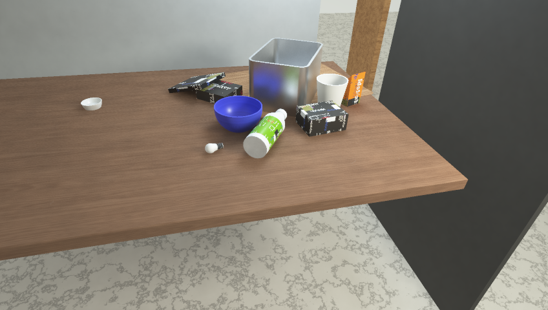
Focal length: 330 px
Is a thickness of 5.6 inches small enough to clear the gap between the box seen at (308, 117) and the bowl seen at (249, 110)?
no
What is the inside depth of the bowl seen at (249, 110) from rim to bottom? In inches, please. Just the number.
2.0
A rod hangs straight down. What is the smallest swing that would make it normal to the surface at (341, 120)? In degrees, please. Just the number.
90
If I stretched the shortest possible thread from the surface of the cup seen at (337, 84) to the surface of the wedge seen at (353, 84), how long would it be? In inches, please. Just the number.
0.4
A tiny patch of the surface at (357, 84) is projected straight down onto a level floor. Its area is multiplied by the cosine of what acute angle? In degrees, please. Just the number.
90
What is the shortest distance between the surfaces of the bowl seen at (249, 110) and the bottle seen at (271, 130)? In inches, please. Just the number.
0.4
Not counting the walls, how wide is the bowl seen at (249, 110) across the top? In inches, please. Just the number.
4.4
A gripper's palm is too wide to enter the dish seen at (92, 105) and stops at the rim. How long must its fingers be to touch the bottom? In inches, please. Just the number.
0.5
